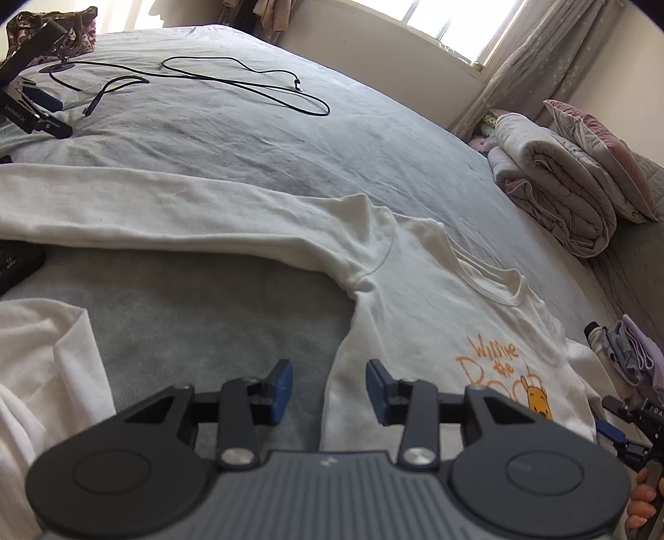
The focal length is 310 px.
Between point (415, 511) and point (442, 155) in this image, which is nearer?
point (415, 511)

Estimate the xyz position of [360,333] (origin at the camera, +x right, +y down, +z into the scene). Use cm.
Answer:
(1.9, 2.4, 18.4)

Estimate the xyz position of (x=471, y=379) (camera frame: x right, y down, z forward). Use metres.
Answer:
(0.111, 0.067, 0.216)

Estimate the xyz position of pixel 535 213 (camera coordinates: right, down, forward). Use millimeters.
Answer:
(667, -254, 809)

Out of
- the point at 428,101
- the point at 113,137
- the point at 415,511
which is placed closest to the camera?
the point at 415,511

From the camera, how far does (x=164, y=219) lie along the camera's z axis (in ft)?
0.616

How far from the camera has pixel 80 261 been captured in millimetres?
139

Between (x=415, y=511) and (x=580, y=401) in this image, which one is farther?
(x=580, y=401)

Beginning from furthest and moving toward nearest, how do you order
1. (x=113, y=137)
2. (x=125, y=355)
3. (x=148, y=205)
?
(x=113, y=137) → (x=148, y=205) → (x=125, y=355)

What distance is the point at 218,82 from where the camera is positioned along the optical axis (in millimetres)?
434

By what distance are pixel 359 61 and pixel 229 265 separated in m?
2.358

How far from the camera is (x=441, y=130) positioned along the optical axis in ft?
3.687

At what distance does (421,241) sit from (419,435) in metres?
0.275

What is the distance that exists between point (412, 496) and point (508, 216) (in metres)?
0.760

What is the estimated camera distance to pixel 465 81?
1.720 meters

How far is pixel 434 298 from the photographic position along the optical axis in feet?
0.862

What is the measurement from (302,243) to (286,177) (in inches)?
4.99

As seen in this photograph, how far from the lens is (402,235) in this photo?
310 millimetres

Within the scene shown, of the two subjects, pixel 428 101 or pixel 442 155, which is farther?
pixel 428 101

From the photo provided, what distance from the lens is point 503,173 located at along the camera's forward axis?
32.99 inches

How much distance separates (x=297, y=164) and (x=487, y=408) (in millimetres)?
310

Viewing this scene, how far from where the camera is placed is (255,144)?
32.0 centimetres

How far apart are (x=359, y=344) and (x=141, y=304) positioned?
12.6 centimetres
